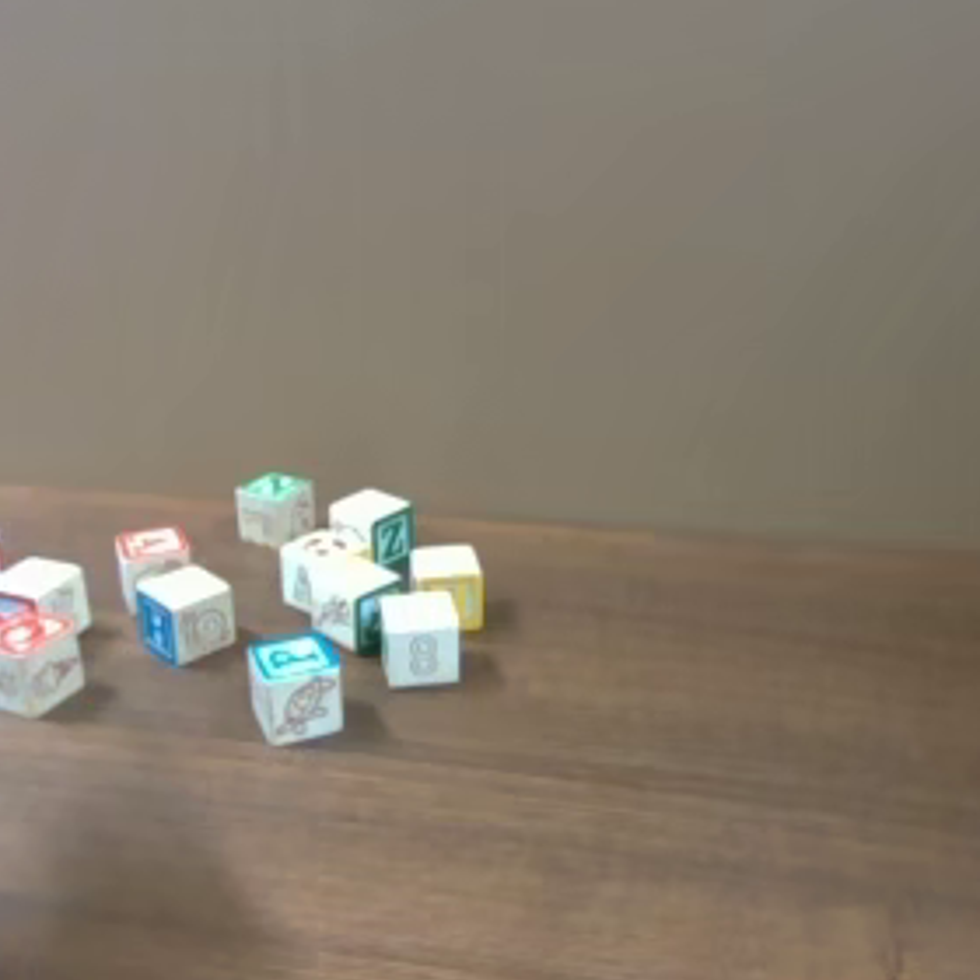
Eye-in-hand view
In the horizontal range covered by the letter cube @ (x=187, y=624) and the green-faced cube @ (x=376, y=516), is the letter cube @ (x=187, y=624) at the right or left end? left
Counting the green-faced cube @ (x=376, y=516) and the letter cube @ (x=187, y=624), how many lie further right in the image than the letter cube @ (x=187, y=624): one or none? one
